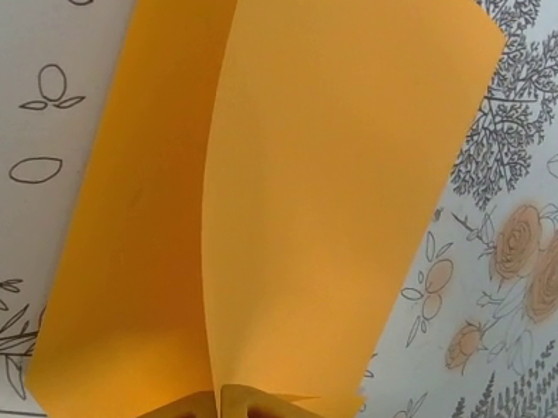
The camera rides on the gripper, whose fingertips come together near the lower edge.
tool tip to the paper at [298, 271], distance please 1.7 in, roughly.
